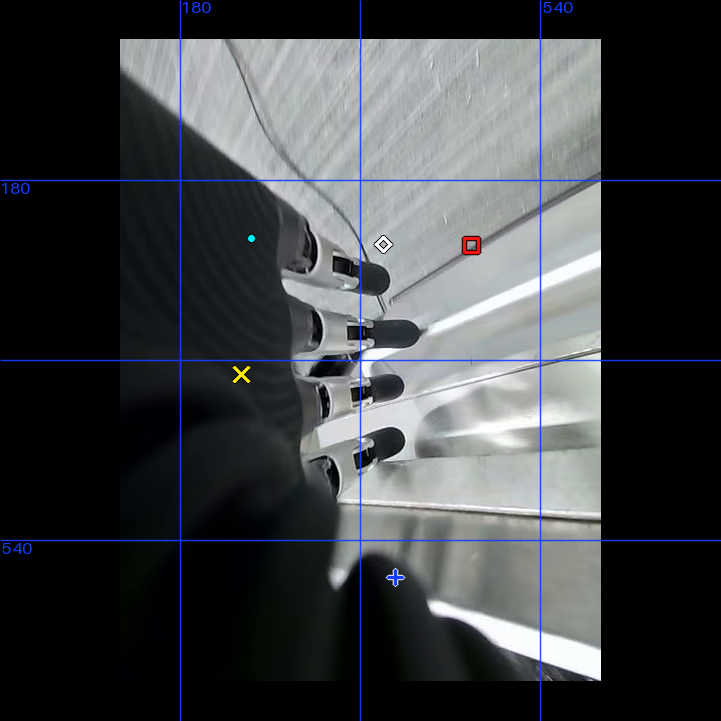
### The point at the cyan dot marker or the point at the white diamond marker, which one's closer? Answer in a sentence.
The point at the cyan dot marker is closer.

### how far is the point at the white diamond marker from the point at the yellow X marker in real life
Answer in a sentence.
I'd say 63.3 centimetres.

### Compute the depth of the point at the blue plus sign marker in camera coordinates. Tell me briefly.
Roughly 6.5 centimetres.

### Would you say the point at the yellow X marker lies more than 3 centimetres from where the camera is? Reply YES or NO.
YES.

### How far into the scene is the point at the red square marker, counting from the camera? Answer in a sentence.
I'd estimate 58.7 centimetres.

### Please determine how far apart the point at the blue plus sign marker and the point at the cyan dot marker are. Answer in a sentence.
That's roughly 7.9 centimetres.

